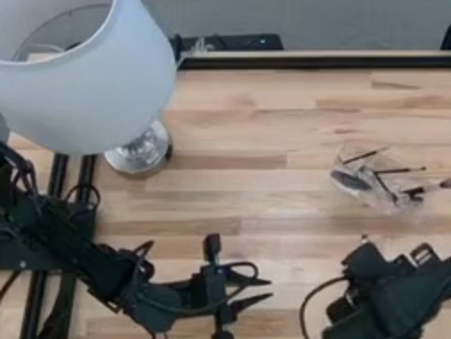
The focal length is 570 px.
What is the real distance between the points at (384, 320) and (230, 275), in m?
0.28
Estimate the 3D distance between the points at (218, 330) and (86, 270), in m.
0.21
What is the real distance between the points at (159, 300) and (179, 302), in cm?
8.0
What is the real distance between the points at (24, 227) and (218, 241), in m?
0.28
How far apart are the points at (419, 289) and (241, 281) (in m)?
0.32
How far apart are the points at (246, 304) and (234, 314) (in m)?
0.03
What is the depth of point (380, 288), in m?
0.67
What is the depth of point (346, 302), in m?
0.84
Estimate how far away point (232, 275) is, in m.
0.86
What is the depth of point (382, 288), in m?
0.67
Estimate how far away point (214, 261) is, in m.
0.88
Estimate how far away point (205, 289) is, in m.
0.79
